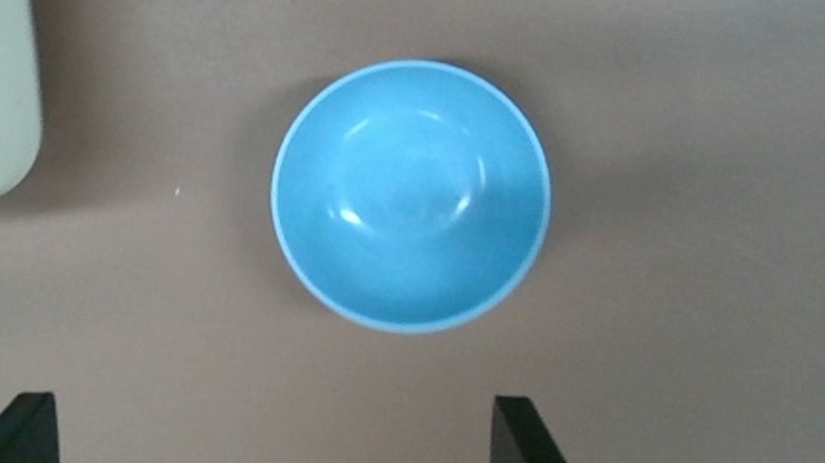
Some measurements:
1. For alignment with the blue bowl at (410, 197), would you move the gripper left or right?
right
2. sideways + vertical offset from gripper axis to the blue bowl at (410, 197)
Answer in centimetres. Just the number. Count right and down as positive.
[5.8, -2.2]
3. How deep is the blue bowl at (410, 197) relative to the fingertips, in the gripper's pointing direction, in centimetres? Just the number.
23.7
